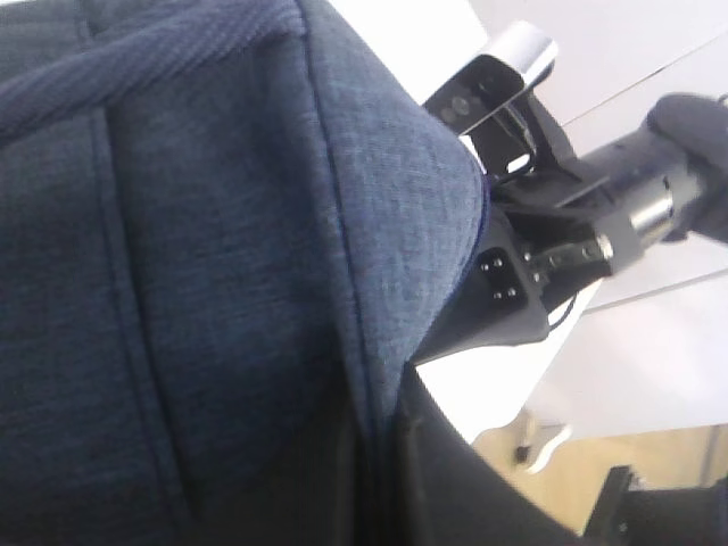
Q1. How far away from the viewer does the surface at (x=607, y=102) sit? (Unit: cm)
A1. 84.6

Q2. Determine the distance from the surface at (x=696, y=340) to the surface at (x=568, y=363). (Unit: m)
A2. 0.254

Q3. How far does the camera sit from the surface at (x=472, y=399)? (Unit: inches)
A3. 22.6

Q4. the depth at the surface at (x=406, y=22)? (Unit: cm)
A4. 66.4

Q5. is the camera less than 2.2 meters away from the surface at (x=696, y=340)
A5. yes

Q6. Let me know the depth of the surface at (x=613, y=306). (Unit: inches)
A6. 40.0

